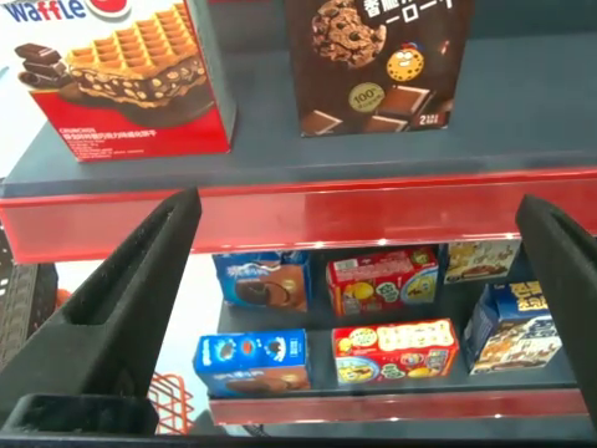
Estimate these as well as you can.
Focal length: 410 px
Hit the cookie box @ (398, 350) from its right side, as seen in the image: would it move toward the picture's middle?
Yes.

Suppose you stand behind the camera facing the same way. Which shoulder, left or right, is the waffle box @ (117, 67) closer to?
Left.

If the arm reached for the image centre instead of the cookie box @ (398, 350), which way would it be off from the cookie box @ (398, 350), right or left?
Left.

